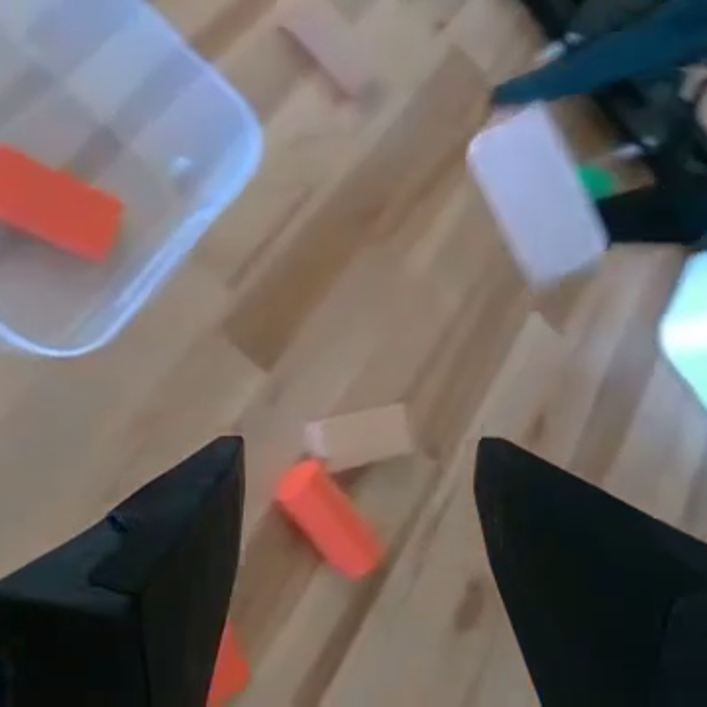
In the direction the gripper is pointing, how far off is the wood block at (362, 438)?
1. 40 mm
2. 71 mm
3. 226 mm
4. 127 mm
3
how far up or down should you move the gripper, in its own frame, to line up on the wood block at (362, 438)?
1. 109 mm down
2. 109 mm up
1
